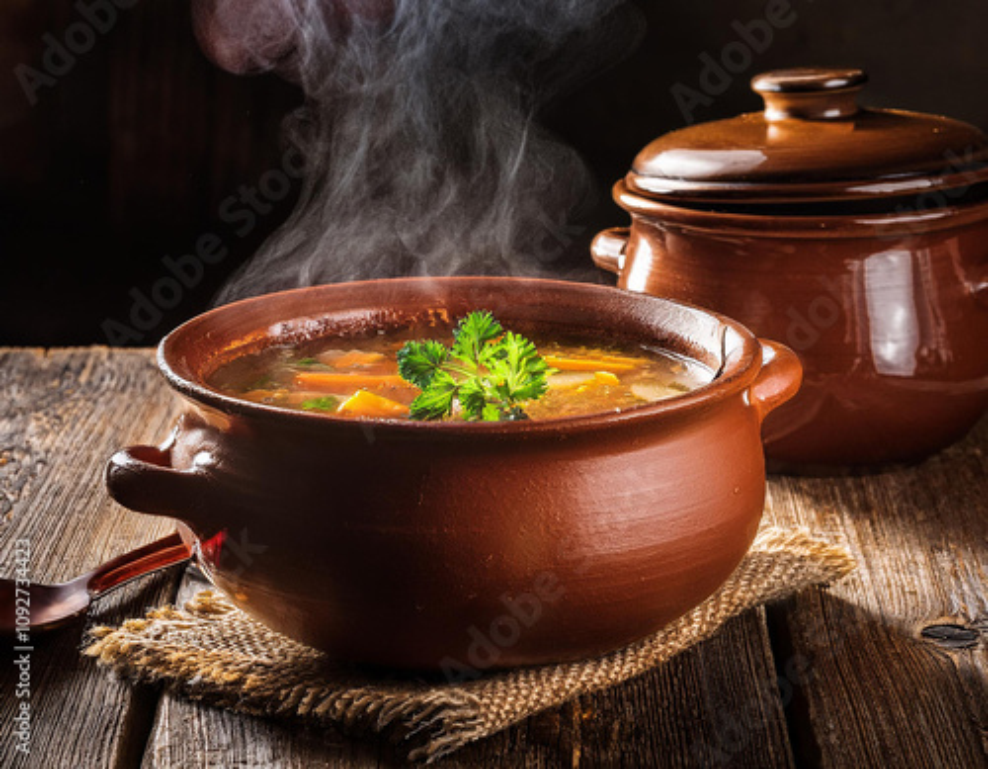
Input: For this photo, is the fresh parsley sprig or the burlap cloth closer to the camera?
Output: burlap cloth
Input: Of the two, the sliced carrot at 344,380 and the pot rim at 607,420, which is closest to the camera?
Output: pot rim
Input: Is point 131,489 more distant from the camera than 0.3 meters? (Y/N)
Output: Y
Input: In this picture, how far from the camera is point 60,461 (meters)? Number only.
Output: 0.796
Input: Which is the more faraway one, point 352,479 or point 747,226?
Output: point 747,226
Input: how far between the sliced carrot at 344,380 and the pot rim at 607,420
Report lengths in meters. Number only.
Output: 0.151
Input: How far are the fresh parsley sprig at 475,372 and the burlap cloth at 423,706 from each other (meters)? Number only.
Output: 0.136
